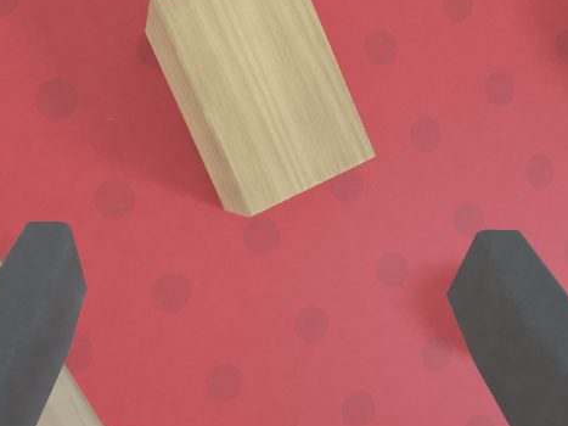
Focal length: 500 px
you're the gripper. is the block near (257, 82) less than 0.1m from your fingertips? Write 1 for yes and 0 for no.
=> 1
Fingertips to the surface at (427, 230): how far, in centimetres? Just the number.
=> 15.5
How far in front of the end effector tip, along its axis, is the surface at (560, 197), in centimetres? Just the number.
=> 11.7
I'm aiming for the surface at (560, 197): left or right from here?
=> right
